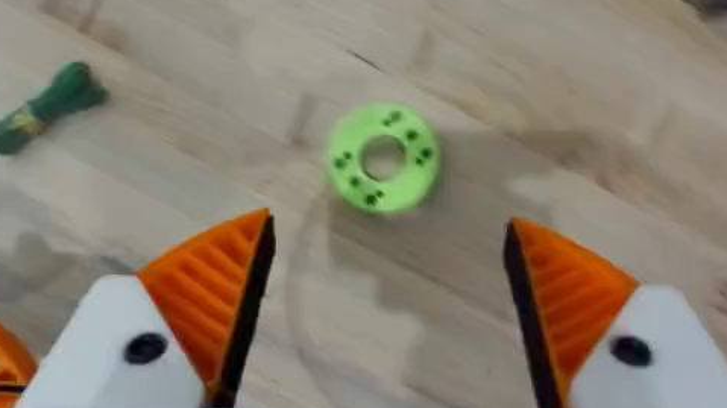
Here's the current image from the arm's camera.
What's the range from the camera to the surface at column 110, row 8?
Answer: 45.2 cm
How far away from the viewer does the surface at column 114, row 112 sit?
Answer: 45.8 cm
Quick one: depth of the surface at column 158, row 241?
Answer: 46.5 cm
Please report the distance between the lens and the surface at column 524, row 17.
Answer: 44.6 cm
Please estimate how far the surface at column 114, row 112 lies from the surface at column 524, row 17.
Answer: 34.2 cm
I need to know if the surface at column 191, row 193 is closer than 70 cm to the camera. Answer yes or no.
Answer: yes
